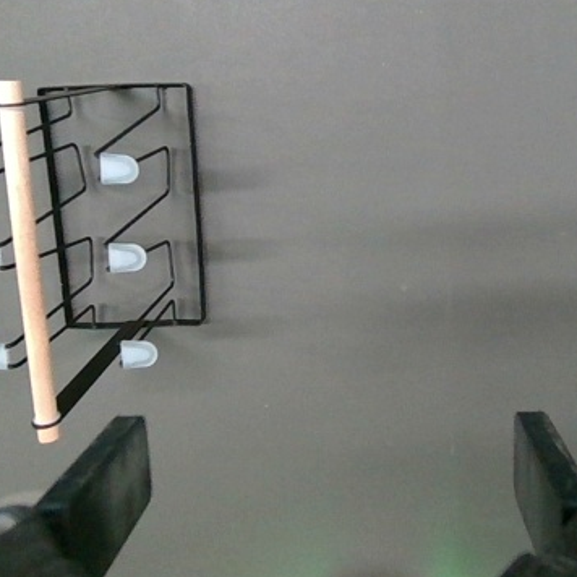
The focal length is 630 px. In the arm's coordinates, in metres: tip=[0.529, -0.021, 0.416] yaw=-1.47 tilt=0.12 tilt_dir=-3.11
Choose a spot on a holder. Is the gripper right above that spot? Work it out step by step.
Holder: at (193, 213)
Spot straight below the gripper: (365, 191)
Offset right in the image ≈ -0.160 m
Offset up in the image ≈ -0.017 m
Image right, in the arm's axes = (cos(yaw), sin(yaw)) = (cos(-1.47), sin(-1.47)) = (0.101, -0.995)
Image up, in the arm's axes = (-sin(yaw), cos(yaw)) = (0.995, 0.101)
Move = offset right * image right + offset up * image up = -0.160 * (0.101, -0.995) + (-0.017) * (0.995, 0.101) = (-0.033, 0.157) m
Goal = tip + move = (0.529, -0.021) + (-0.033, 0.157) = (0.496, 0.136) m
Length of the move = sqrt((-0.033)^2 + 0.157^2) = 0.160 m
Lined up (within 0.02 m)? 0.160 >= 0.02, so no
